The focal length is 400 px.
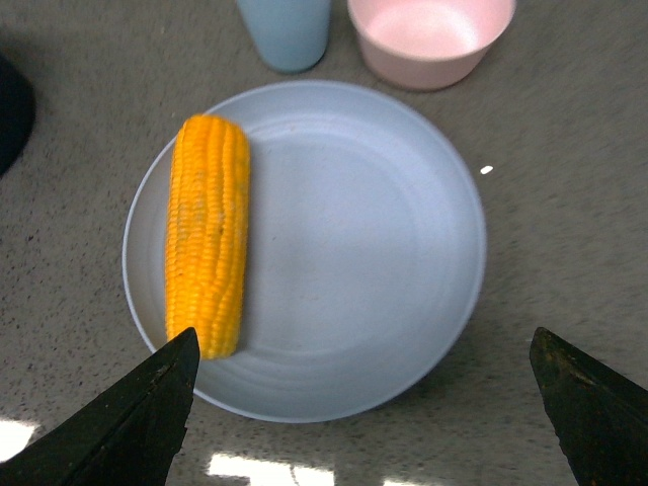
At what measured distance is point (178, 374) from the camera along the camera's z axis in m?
0.087

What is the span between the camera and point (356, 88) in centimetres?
27.8

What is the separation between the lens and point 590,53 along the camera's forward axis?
32.0 cm

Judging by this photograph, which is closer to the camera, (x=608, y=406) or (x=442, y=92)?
(x=608, y=406)

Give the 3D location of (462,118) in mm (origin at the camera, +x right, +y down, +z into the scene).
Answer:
(104, -98, 304)

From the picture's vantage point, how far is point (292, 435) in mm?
235

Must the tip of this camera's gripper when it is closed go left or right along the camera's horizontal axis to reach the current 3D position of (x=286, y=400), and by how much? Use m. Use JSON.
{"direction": "left", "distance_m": 0.029}

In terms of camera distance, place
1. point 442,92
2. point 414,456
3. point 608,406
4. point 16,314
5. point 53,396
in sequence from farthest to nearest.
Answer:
point 442,92, point 16,314, point 53,396, point 414,456, point 608,406

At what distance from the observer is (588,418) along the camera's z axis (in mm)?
81

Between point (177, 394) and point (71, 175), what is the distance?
289 millimetres

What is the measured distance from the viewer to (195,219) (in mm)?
228

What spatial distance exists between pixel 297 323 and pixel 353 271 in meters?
0.049

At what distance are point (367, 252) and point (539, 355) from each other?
172 millimetres

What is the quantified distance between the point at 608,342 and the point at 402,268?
0.428 ft

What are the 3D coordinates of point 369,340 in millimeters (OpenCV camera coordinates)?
(27, 56, 245)

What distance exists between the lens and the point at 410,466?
0.740ft

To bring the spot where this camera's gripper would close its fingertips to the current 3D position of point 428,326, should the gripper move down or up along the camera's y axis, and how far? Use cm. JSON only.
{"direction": "down", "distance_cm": 2.4}

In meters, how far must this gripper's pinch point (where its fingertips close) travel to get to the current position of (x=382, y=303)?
0.157

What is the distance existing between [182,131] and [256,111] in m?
0.059

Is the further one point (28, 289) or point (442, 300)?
point (28, 289)

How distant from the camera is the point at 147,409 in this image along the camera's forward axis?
0.076 metres

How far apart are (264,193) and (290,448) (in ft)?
0.539

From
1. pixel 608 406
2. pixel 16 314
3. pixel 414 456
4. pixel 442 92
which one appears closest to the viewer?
pixel 608 406

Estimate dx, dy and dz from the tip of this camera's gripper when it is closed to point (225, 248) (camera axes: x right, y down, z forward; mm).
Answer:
(-64, -22, 130)

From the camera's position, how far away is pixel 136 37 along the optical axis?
13.97 inches

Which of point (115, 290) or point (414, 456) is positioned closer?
point (414, 456)

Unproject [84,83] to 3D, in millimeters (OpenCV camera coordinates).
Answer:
(-205, -140, 340)
